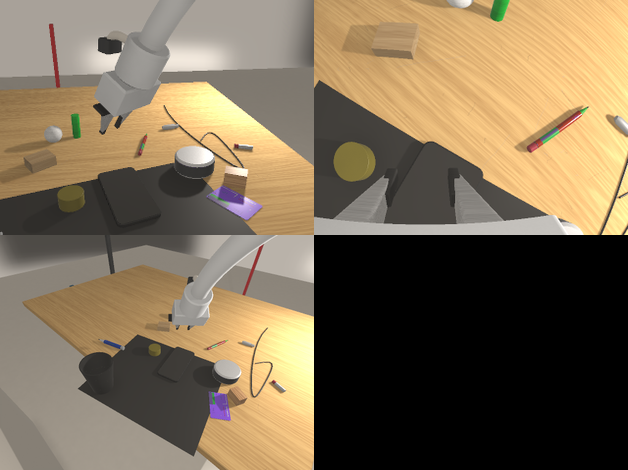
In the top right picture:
How far left or right, up or down, and forward or back must the fingertips move to reach the block?
1) left 1.6 inches, then up 3.7 inches, then forward 6.3 inches 2) right 1.6 inches, then down 3.7 inches, then forward 6.3 inches 3) right 1.6 inches, then up 3.7 inches, then forward 6.3 inches 4) left 1.6 inches, then down 3.7 inches, then forward 6.3 inches
-> 1
How far is the phone from the end effector fingertips?
1) 4.2 inches 2) 2.6 inches
-> 1
Project the fingertip-to-plug vector onto the approach axis: how long is it?
1) 6.6 inches 2) 4.0 inches
-> 2
How far in front of the tool tip does the cylinder at pixel column 354, row 162 sit along the tool axis, ignoring sideways offset?
1) 3.4 inches 2) 7.1 inches
-> 1
Does the cylinder at pixel column 354, row 162 sit on the left-hand side of the gripper in this picture?
1) Yes 2) No
-> 1
